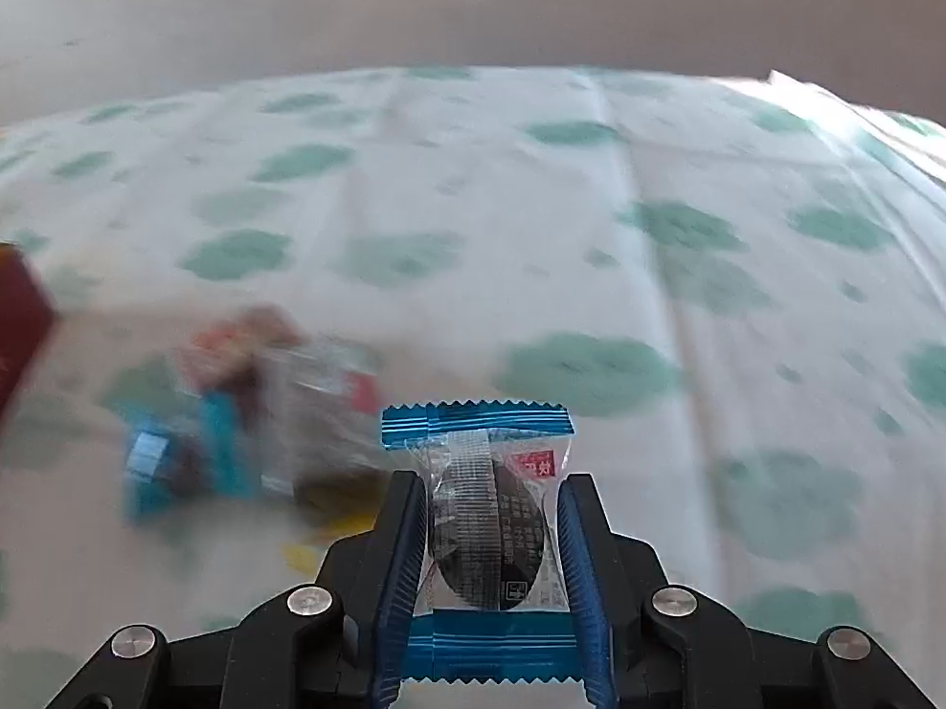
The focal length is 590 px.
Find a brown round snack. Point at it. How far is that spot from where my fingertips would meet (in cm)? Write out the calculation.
Where the fingertips would meet: at (492, 499), depth ≈ 12.9 cm
Brown round snack: at (487, 566), depth ≈ 10.2 cm
Ahead = object depth - fingertip depth = 10.2 - 12.9 = -2.7 cm
Right of the fingertips ≈ -0.1 cm
Down from the fingertips ≈ 0.6 cm
Distance = √(ahead² + right² + down²) = √((-2.7)² + (-0.1)² + 0.6²) = 2.8 cm
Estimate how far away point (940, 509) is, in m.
0.170
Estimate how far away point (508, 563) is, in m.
0.103
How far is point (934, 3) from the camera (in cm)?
80.6
